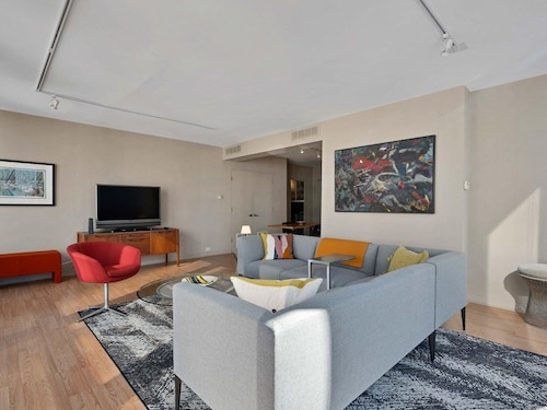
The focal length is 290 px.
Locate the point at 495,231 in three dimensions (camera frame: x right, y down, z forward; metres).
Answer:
(2.72, 0.33, 3.55)

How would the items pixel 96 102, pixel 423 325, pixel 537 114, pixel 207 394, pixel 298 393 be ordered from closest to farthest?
pixel 298 393, pixel 207 394, pixel 423 325, pixel 537 114, pixel 96 102

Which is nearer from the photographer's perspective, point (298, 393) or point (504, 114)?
point (298, 393)

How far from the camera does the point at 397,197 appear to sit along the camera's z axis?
399 cm

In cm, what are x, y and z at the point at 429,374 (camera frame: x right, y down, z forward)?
(114, 125, 209)

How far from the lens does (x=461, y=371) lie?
84.0 inches

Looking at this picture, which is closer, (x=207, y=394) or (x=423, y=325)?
(x=207, y=394)

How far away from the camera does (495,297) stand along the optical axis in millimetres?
3528

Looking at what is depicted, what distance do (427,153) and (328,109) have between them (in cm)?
154

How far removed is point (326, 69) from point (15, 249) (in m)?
5.37

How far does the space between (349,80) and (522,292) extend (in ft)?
10.4

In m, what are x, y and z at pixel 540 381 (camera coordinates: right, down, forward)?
(1.89, 1.25, 2.01)

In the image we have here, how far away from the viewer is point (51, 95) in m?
3.87

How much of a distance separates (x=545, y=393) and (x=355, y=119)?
3.71 m

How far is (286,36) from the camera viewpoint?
2530 mm

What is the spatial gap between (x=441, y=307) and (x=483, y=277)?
188 cm

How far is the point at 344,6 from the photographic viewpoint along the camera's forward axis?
2149mm

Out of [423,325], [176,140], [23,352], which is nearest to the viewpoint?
[423,325]

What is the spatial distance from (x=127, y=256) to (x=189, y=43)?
2653mm

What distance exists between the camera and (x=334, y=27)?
2405mm

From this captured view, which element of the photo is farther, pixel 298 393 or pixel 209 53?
pixel 209 53

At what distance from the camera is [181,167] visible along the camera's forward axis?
6506 millimetres

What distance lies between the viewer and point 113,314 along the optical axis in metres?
3.21
